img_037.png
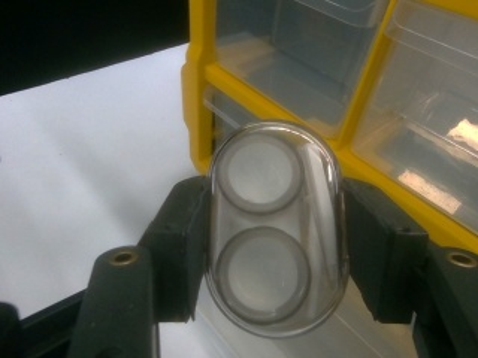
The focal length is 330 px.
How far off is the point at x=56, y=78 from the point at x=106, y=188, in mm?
Roughly 223 mm.
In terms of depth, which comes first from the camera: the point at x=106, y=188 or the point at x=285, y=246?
The point at x=285, y=246.
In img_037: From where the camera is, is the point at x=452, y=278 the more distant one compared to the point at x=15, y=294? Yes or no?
No.
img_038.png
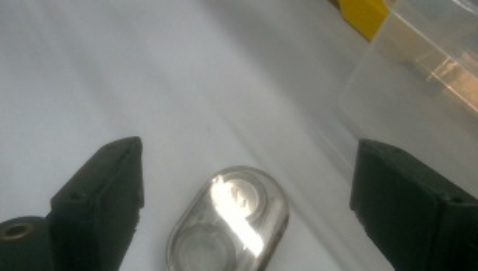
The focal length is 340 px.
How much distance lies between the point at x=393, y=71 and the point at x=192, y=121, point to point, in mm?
Roughly 104 mm.
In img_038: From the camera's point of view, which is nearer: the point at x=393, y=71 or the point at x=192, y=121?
The point at x=393, y=71.
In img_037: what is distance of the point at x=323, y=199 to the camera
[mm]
Roughly 86 mm.
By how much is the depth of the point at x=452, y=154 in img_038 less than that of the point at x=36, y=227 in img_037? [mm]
114 mm.
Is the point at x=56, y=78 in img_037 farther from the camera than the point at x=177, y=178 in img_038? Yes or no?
Yes.
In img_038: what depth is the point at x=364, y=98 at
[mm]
Roughly 189 mm.
